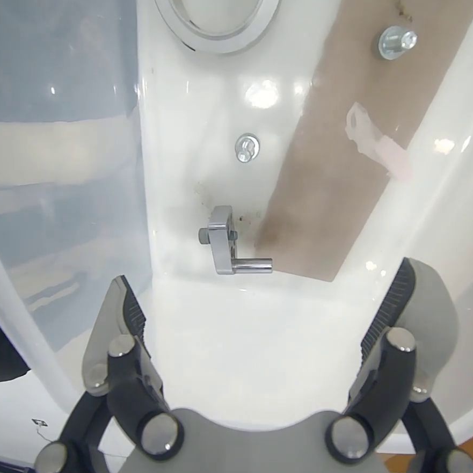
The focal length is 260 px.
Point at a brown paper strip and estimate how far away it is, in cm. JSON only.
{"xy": [329, 183], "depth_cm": 14.7}
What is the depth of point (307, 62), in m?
0.113
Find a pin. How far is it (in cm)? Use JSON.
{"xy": [228, 249], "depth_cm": 14.9}
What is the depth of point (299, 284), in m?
0.195
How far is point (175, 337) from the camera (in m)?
0.238
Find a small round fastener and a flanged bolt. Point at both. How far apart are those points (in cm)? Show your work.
Small round fastener: at (248, 147), depth ≈ 13.5 cm
Flanged bolt: at (397, 42), depth ≈ 9.9 cm
Difference across the image ≈ 6.7 cm
Depth difference = 13.5 - 9.9 = 3.6 cm
Total distance = sqrt(difference across the image^2 + depth difference^2) = sqrt(6.7^2 + 3.6^2) = 7.6 cm
